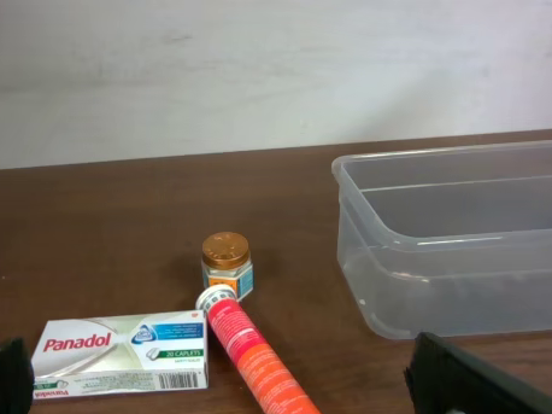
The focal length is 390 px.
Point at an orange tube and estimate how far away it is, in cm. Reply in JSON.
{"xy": [297, 406], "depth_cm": 22.5}
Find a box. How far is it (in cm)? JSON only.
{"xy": [130, 354], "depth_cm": 26.5}
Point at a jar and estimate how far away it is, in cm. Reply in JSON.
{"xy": [227, 264], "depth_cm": 31.6}
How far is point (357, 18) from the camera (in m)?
0.53
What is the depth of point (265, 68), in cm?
56.4
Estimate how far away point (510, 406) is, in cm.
6.3
